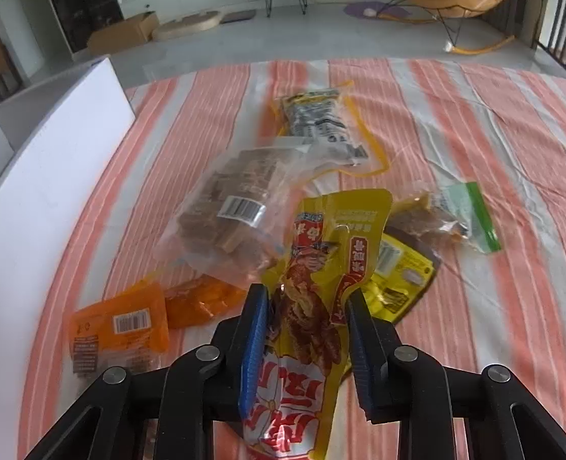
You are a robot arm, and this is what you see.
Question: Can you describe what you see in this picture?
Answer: Your black and blue gripper is at a shiny yellow and red packet, with several other plastic packets lying on a striped orange and white cloth and a white box at the left.

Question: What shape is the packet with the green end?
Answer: Roughly rectangular and flat.

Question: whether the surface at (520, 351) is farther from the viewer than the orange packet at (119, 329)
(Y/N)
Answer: N.

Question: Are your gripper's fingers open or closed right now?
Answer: Partly open, around a packet.

